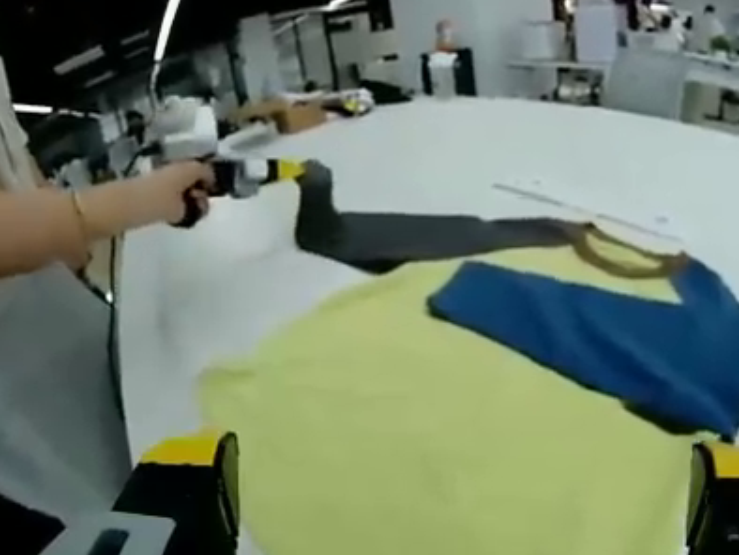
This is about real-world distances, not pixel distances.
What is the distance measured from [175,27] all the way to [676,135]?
232.90 inches

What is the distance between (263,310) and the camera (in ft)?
1.409

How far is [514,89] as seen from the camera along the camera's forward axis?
2719 mm

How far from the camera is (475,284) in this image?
0.368 m

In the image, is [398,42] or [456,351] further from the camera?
[398,42]

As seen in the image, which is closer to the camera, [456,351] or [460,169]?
[456,351]

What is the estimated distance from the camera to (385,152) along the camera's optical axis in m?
0.843

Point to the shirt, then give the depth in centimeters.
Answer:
(454, 434), 24.7 centimeters

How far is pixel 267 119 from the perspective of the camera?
1.369m

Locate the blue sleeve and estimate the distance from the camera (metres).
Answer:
(614, 330), 0.269 metres

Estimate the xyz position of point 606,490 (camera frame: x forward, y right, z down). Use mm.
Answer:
(177, 130, 128)

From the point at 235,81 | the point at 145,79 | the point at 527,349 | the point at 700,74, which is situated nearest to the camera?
the point at 527,349

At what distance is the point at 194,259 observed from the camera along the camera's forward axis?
0.598m

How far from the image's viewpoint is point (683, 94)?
117.8 cm

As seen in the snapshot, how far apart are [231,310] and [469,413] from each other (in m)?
0.301

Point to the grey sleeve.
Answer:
(417, 233)

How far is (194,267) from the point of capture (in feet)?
1.871

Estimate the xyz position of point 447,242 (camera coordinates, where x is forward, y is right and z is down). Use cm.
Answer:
(45.0, 8.9, -4.0)

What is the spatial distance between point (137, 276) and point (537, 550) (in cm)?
67.4

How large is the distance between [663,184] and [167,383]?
0.691 meters
